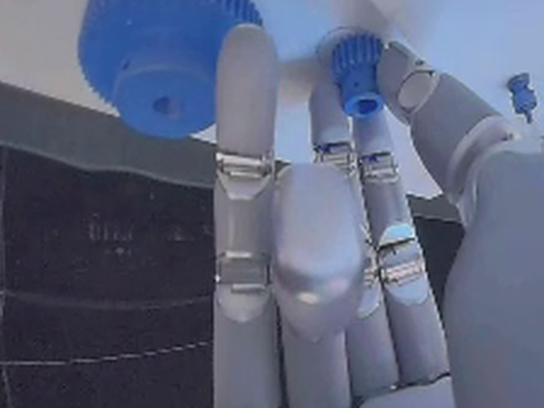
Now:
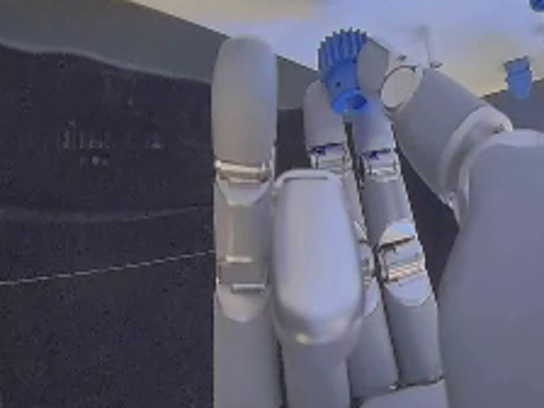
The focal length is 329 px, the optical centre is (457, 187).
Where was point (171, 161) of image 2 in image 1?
[191, 252]
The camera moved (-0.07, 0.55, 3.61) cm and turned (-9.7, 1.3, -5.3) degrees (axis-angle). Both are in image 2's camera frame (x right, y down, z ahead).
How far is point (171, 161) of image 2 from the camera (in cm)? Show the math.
In image 1: (191, 252)
Lens distortion: too large to triangulate
Depth by eye ≈ 51.6 cm
